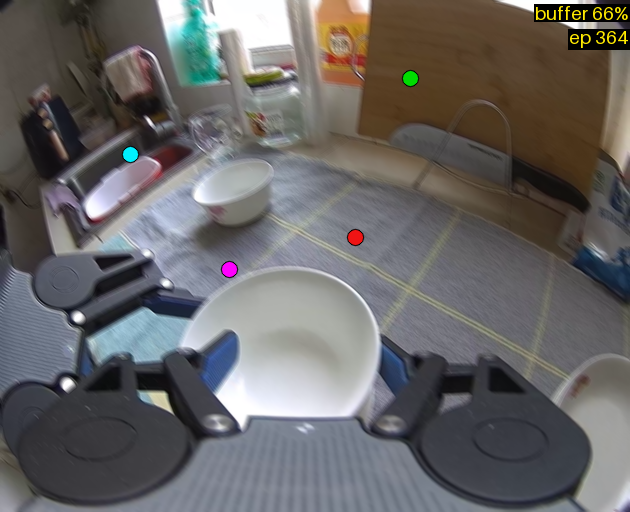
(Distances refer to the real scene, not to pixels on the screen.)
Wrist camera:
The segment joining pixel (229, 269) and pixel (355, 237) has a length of 15.0 centimeters.
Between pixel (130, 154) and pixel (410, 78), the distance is 100.1 centimeters.
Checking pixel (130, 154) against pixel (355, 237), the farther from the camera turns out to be pixel (130, 154).
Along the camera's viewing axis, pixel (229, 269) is 33.2 centimeters out.
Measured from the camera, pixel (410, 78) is 32.2 centimeters away.
